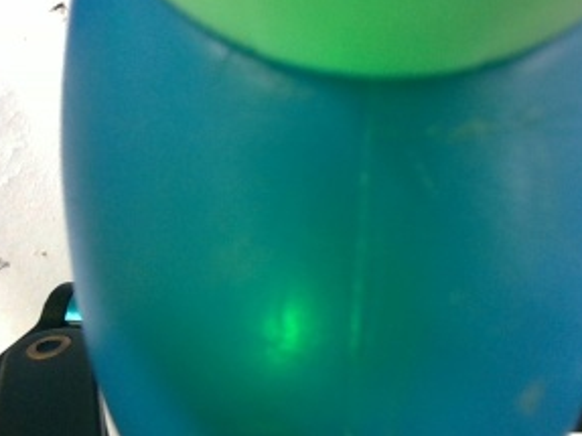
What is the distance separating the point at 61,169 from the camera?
0.211 metres

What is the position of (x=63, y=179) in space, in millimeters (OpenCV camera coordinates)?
(-107, -18, 209)

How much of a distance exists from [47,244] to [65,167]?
0.121ft

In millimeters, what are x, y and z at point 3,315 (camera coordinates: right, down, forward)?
(-127, 43, 193)

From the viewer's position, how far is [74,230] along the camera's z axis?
0.621ft

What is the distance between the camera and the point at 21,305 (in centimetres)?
19.3

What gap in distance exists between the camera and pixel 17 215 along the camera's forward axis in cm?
20.7

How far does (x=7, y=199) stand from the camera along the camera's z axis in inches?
8.24

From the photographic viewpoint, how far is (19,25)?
0.789 feet

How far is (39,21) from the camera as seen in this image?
0.240 meters

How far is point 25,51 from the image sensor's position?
0.235m

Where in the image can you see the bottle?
[351,236]
